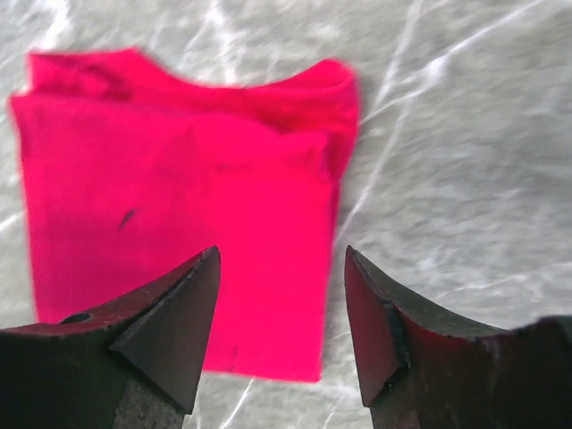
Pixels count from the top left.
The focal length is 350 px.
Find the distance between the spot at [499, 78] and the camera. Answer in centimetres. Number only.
23.4
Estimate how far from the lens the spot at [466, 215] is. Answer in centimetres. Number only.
25.7
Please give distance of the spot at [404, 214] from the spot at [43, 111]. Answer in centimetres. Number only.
26.6
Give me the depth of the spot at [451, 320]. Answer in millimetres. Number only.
75
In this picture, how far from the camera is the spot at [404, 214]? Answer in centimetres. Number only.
26.0
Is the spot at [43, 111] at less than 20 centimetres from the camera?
nope
